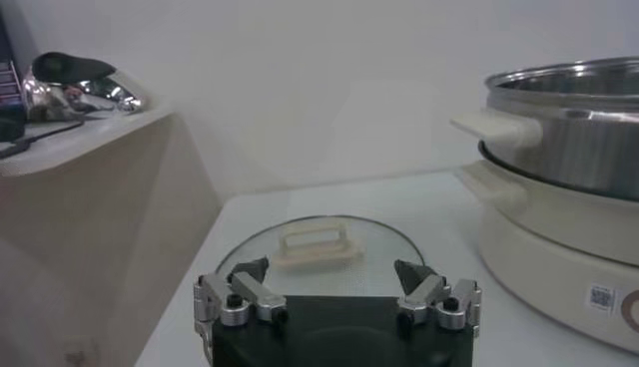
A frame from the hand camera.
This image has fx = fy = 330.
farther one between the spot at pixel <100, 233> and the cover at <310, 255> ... The spot at pixel <100, 233>
